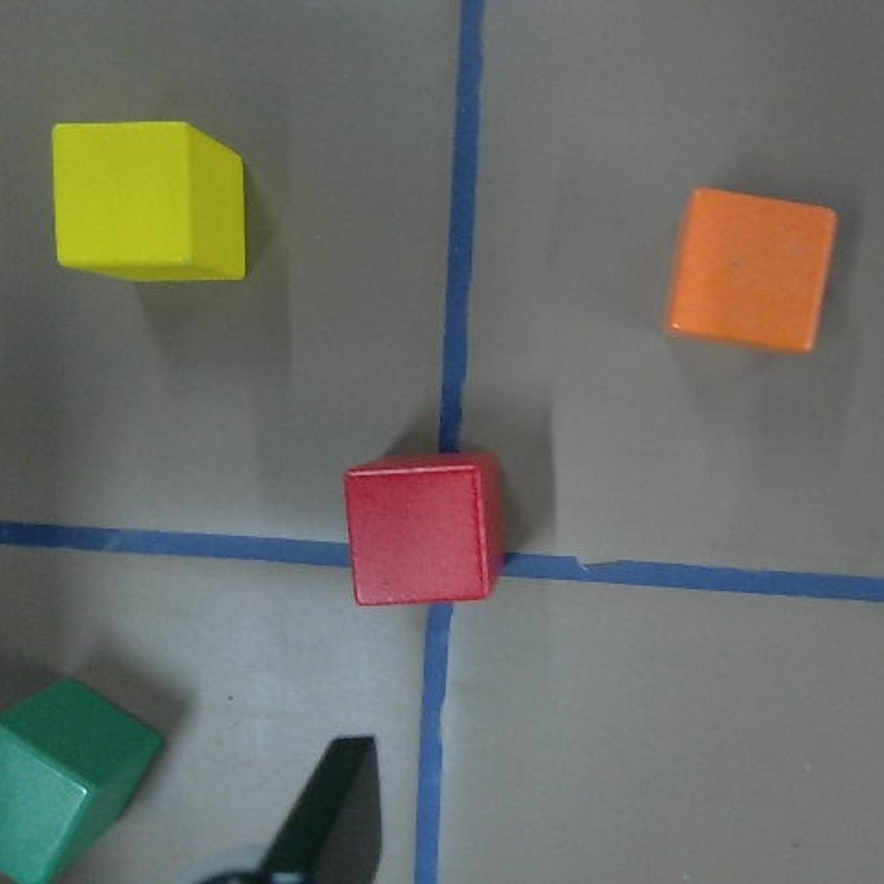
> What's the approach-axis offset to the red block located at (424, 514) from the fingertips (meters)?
0.141 meters.
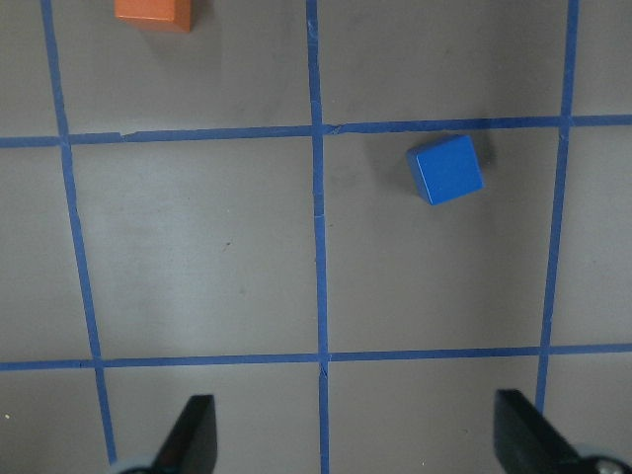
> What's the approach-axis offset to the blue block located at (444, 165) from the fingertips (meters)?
0.250 meters.
